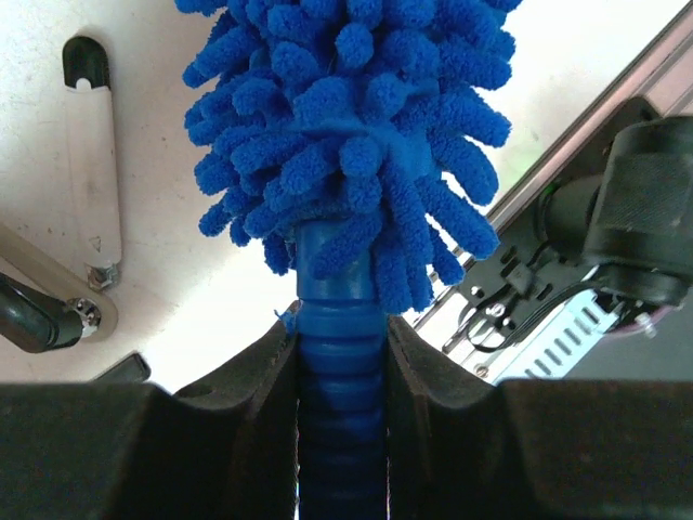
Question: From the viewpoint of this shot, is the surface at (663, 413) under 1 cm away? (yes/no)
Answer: No

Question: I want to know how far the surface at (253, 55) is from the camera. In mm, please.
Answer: 106 mm

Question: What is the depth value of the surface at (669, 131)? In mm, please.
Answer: 191 mm

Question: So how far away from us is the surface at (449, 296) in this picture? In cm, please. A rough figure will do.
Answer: 32 cm

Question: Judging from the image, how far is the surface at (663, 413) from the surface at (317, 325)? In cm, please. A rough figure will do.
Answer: 9 cm

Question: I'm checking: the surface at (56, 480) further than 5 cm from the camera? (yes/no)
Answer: No

